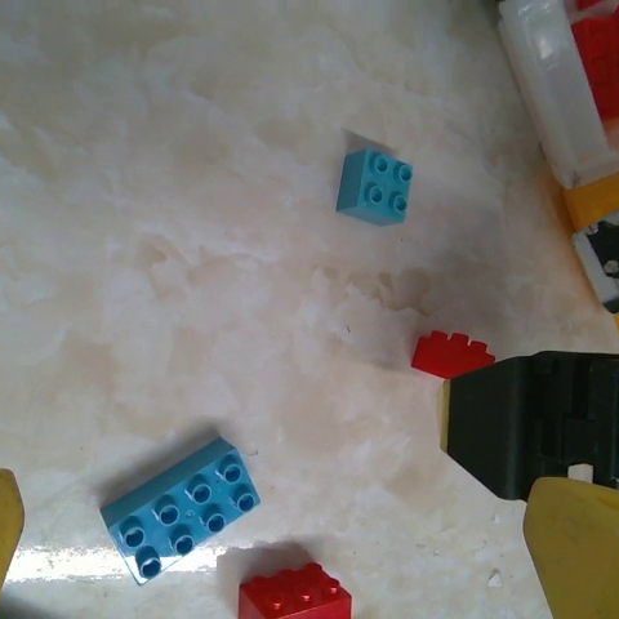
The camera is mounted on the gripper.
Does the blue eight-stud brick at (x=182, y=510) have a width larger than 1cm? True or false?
true
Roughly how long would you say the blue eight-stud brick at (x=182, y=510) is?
6.2cm
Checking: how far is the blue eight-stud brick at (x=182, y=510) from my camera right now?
22.1cm
